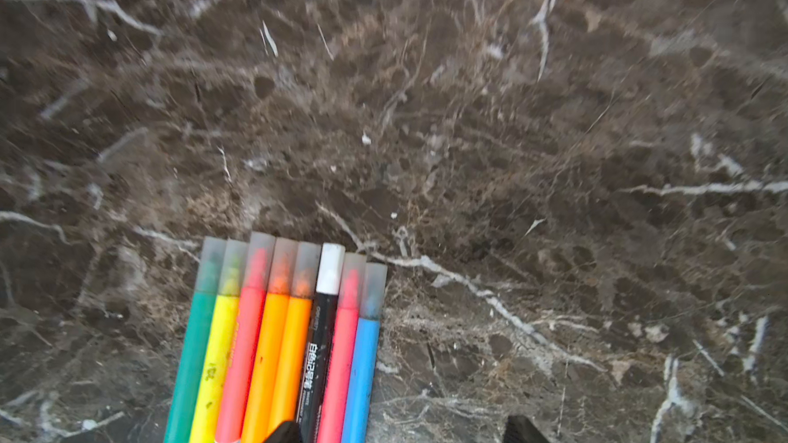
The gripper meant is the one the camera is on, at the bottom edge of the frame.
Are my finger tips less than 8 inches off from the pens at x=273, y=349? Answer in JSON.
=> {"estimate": true}
